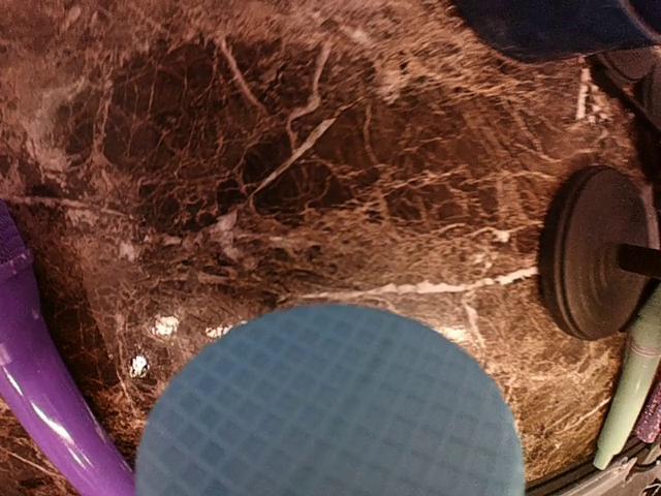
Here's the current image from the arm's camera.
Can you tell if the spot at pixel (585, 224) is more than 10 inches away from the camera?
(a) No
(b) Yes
(a) No
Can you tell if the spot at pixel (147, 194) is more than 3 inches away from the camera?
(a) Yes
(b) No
(a) Yes
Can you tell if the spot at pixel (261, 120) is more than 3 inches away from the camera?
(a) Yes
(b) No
(a) Yes
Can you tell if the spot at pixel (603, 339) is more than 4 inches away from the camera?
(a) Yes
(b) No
(a) Yes
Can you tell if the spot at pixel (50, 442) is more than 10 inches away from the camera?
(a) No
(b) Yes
(a) No
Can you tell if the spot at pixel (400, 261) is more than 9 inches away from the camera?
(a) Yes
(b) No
(b) No
